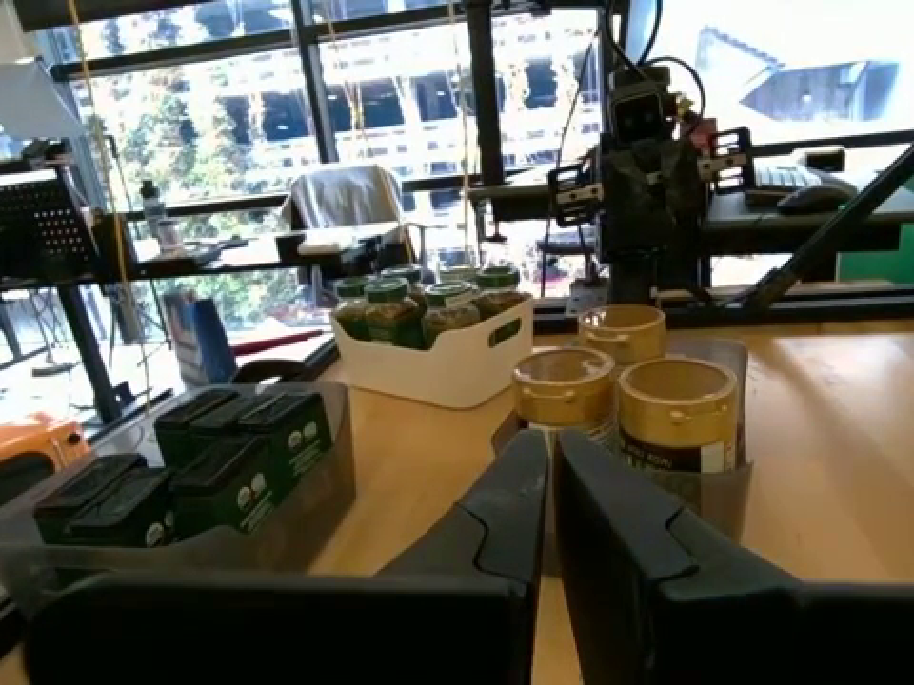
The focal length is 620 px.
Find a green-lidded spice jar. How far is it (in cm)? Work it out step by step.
Location: (393, 316)
Edge pixels: (388, 280), (397, 344)
Size in the image = √((397 - 388)² + (344 - 280)²) = 65 px
Actual size ≈ 6.4 cm
Depth = focal length × actual size / size in the image = 620 × 6.4 / 65 = 61.0 cm
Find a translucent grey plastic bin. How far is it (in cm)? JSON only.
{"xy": [37, 567], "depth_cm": 29.4}
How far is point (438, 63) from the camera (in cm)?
310.1
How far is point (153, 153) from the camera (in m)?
3.324
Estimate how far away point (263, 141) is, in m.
3.285
